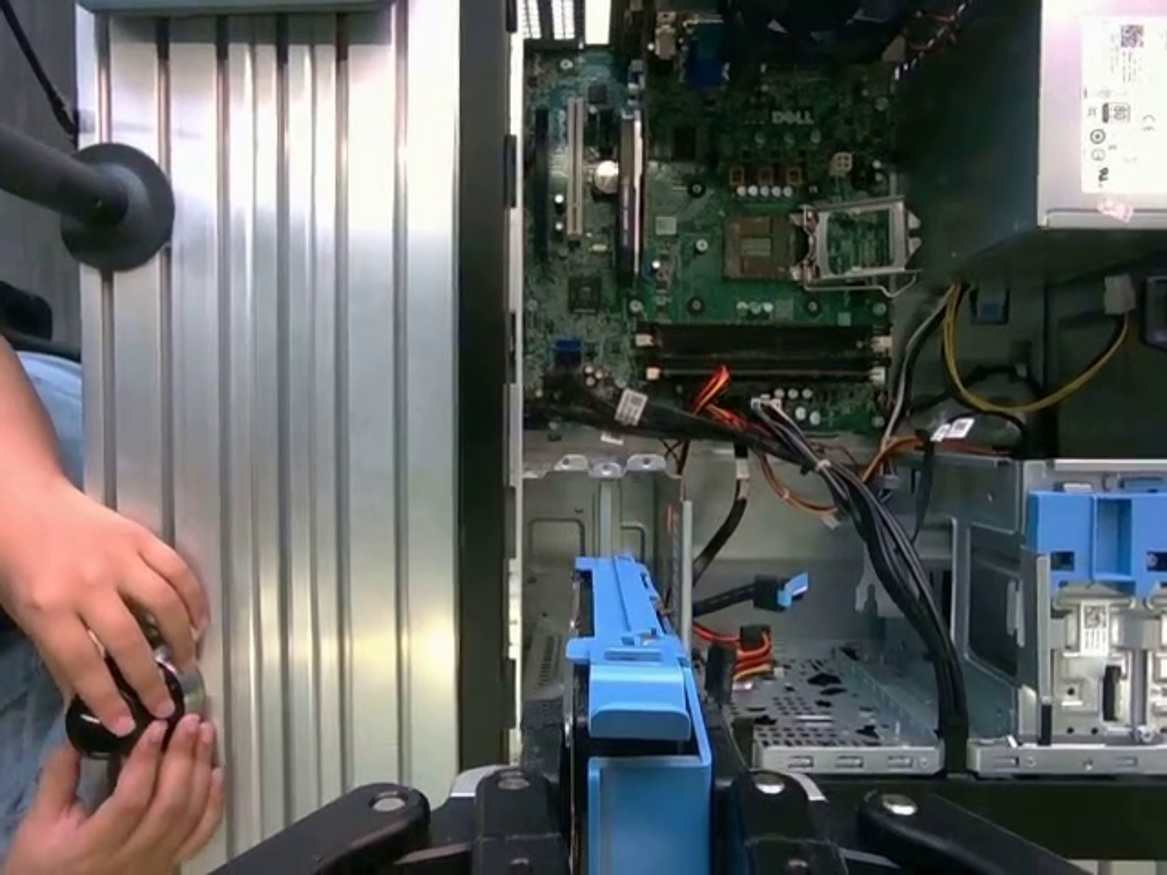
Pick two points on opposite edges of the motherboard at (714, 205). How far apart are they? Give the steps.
Real size ≈ 20.9 cm
Endpoints: (691, 395), (731, 69)
Size in pixels = √((731 − 691)² + (395 − 69)²) = 328 px
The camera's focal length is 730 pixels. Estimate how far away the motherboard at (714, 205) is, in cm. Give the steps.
Distance from the camera = focal length × real size / size in pixels = 730 × 20.9 / 328 = 46.5 cm
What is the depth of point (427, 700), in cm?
48.6
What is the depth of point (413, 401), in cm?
48.1
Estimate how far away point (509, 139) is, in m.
0.31
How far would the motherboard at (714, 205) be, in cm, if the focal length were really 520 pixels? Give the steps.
Distance from the camera = focal length × real size / size in pixels = 520 × 20.9 / 328 = 33.1 cm
